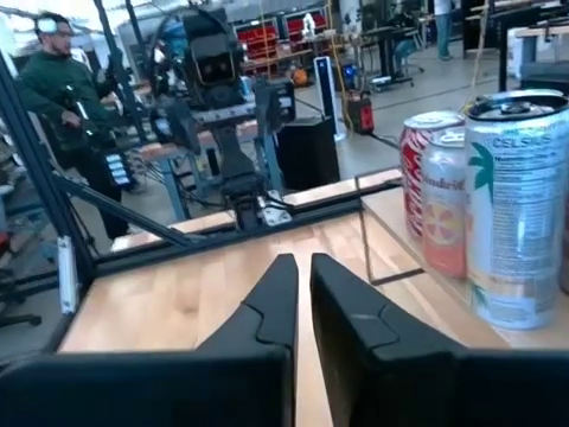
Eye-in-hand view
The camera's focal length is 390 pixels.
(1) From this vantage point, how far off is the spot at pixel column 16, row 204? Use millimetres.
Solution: It's 2258 millimetres away.
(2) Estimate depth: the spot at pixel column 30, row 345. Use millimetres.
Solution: 1930 millimetres or so.
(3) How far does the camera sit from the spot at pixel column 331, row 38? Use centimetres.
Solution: The spot at pixel column 331, row 38 sits about 482.9 centimetres away.
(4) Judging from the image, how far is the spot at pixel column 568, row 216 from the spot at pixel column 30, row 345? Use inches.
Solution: Just about 92.4 inches.
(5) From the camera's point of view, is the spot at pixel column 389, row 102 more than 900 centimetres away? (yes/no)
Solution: no
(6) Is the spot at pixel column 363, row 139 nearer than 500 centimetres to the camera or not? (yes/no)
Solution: yes
